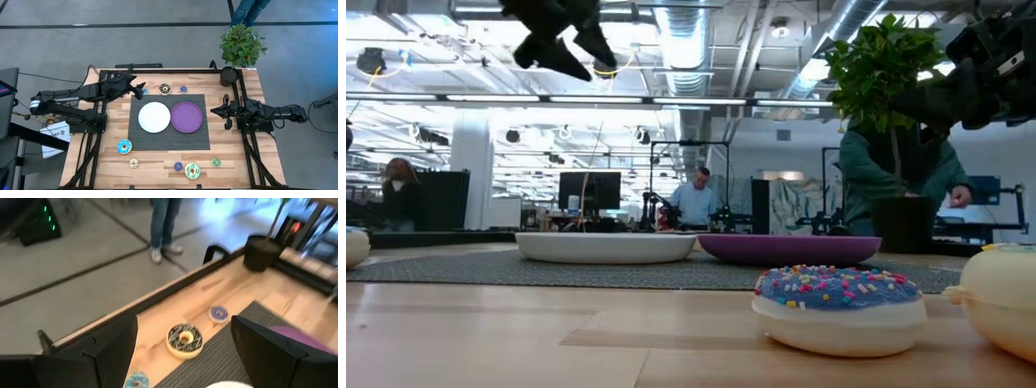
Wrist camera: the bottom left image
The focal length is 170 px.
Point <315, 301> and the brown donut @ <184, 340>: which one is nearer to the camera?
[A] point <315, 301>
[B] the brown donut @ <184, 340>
B
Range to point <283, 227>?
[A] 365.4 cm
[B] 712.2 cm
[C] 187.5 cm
C
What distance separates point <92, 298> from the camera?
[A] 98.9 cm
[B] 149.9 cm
B
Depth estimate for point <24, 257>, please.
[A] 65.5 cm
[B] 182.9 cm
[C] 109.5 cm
B
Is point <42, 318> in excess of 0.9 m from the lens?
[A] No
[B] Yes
B
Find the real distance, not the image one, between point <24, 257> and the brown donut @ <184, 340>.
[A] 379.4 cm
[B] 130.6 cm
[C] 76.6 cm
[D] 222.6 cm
D
